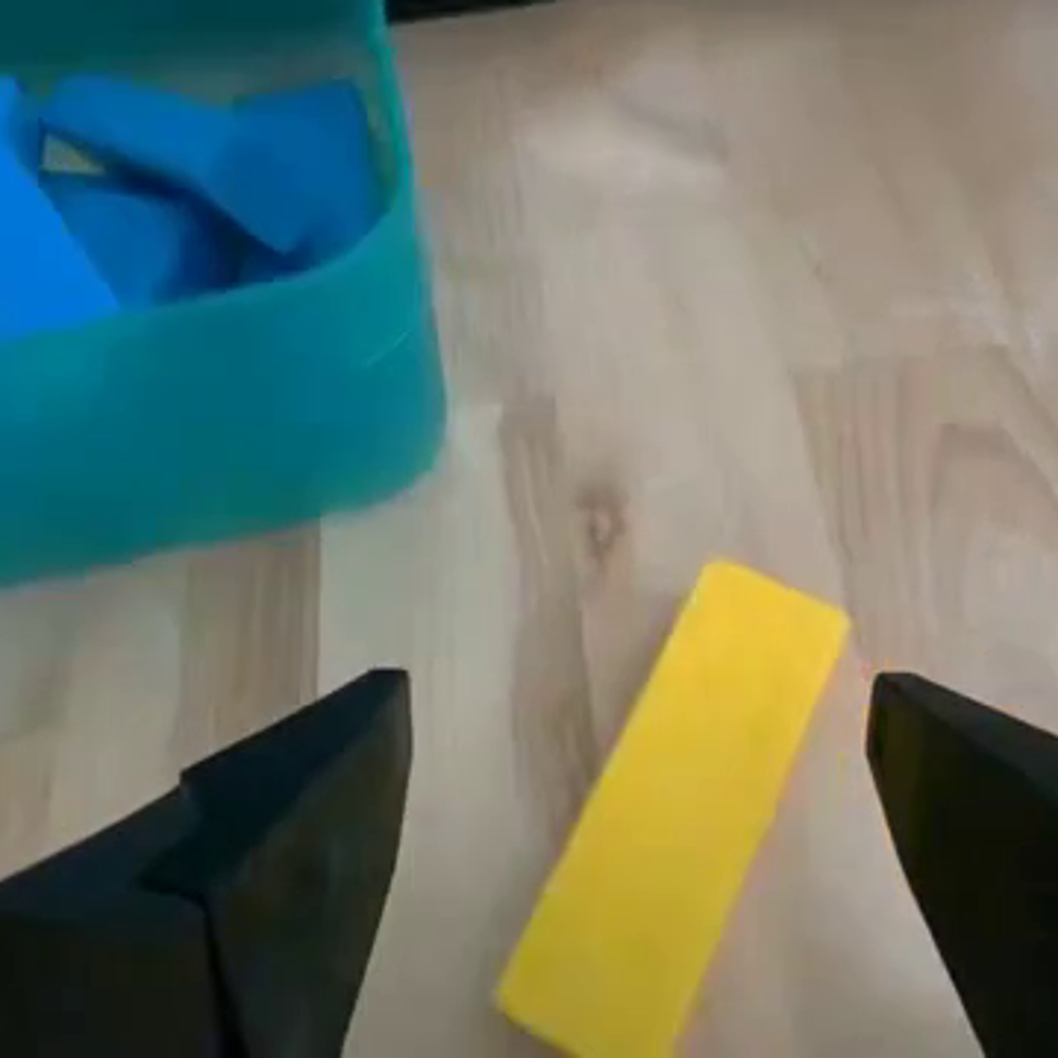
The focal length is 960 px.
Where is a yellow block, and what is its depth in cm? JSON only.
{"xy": [603, 971], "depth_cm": 12.9}
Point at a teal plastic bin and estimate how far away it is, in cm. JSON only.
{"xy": [218, 415], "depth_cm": 15.2}
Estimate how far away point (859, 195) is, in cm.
21.3
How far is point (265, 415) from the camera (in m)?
0.155
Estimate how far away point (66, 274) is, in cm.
15.6
